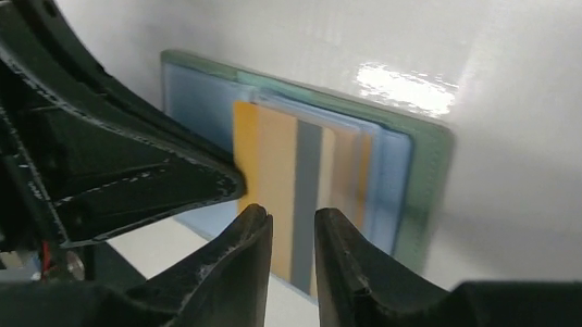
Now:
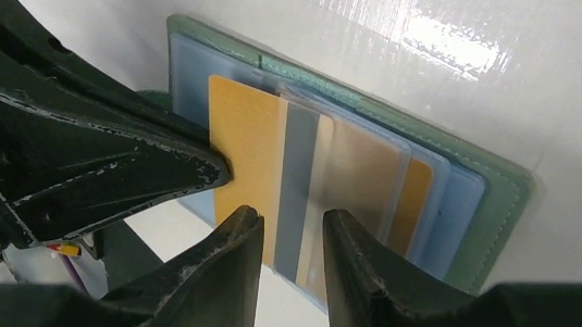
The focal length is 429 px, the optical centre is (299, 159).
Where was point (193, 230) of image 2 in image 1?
[186, 245]
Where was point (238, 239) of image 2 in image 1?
on the gripper
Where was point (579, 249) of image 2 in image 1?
[486, 185]
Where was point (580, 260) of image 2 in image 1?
[488, 194]
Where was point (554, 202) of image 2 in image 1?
[463, 150]
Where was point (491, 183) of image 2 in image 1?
[416, 142]
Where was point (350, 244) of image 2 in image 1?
on the gripper
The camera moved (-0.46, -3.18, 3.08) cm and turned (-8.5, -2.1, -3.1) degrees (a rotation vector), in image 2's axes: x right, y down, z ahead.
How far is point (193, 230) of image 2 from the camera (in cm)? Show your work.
Same point in image 1: (186, 245)
Lens distortion: small
Without the rotation = (186, 245) rotated by (8.5, 2.1, 3.1) degrees = (202, 174)
Parallax in y = 174 - 230 = -56 px
Pixels from centre = 174 - 159 = 15 px
Depth = (focal length × move down - pixels from centre × move ahead) / parallax = (429 × (-3.18) - 15 × 3.08) / (-56) = (-1364.22 - 46.2) / (-56) = -1410.42 / (-56) = 25.2 cm
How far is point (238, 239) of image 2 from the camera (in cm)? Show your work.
Same point in image 1: it moves with the camera, so can't triangulate
Estimated depth ≈ 10.4 cm
